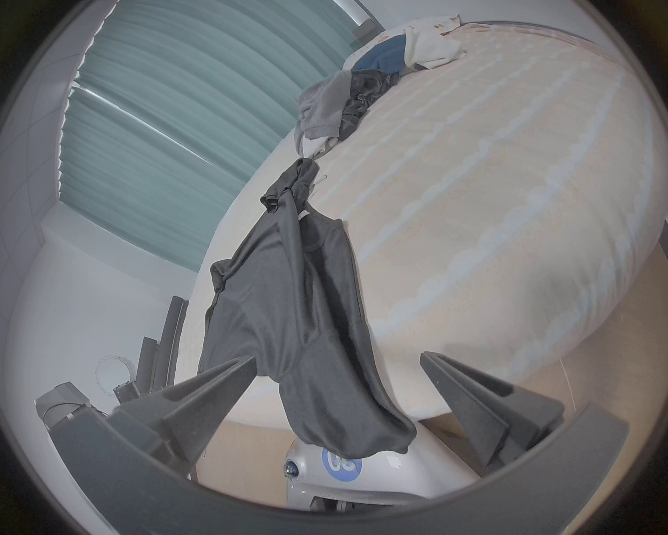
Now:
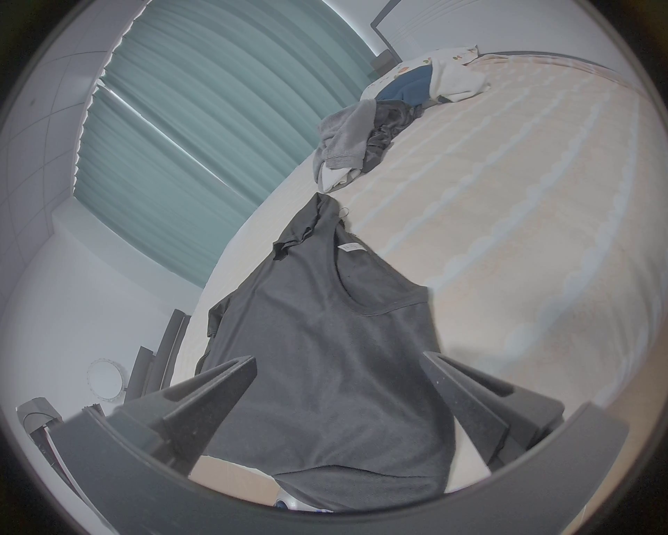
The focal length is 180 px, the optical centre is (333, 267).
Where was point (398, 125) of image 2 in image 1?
[374, 94]
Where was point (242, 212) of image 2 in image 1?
[231, 191]
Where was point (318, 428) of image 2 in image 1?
[299, 360]
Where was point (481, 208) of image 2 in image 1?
[437, 161]
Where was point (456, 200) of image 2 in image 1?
[416, 157]
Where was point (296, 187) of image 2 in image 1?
[281, 161]
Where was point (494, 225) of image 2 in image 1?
[447, 174]
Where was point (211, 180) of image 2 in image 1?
[196, 162]
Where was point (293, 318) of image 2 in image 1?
[278, 274]
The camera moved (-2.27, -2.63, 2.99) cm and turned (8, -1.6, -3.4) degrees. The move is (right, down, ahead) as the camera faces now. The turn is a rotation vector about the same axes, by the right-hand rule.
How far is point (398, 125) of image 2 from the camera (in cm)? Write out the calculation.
In image 1: (374, 94)
Lens distortion: too large to triangulate
Estimated depth ≈ 35.0 cm
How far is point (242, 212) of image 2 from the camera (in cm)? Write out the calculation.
In image 1: (231, 191)
Lens distortion: too large to triangulate
Estimated depth ≈ 166.2 cm
